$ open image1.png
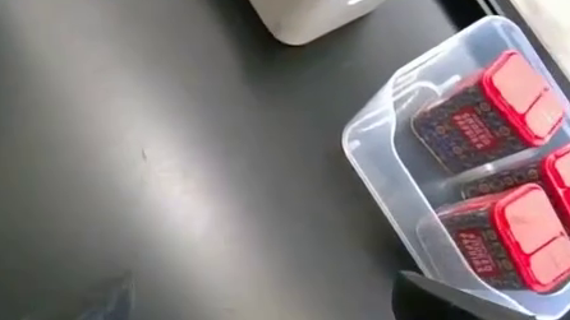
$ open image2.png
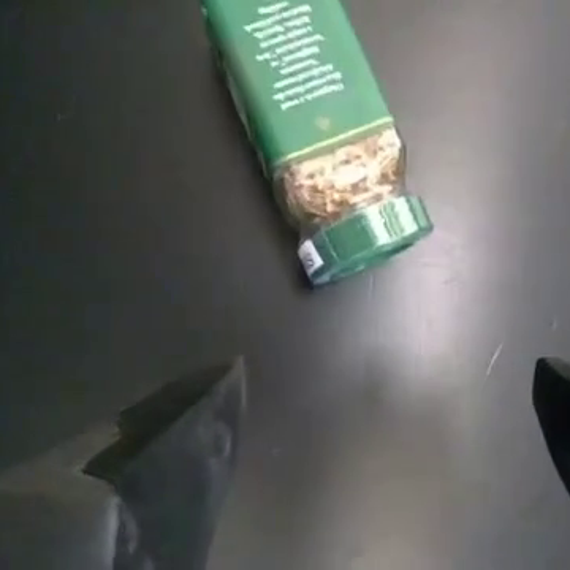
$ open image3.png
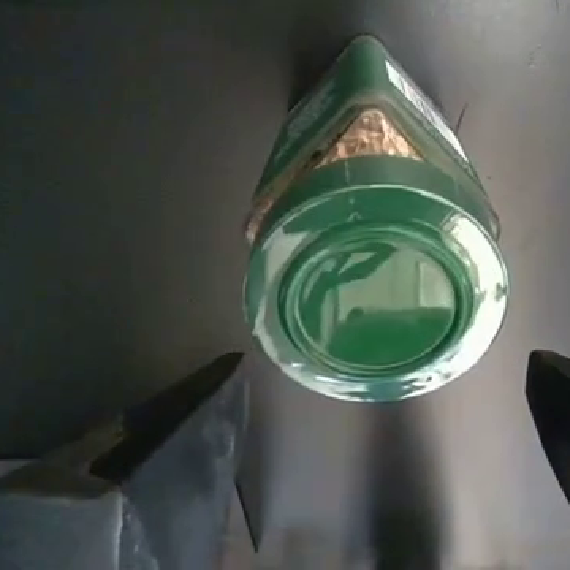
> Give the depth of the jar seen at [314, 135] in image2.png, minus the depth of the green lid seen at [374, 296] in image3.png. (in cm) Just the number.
6.8
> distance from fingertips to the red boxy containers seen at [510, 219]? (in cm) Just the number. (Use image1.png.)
23.6
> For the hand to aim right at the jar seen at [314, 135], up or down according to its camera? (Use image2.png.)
up
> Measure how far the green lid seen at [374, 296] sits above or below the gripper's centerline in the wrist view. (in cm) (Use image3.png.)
up: 2.3
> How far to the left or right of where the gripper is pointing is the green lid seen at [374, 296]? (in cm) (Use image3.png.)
left: 0.6
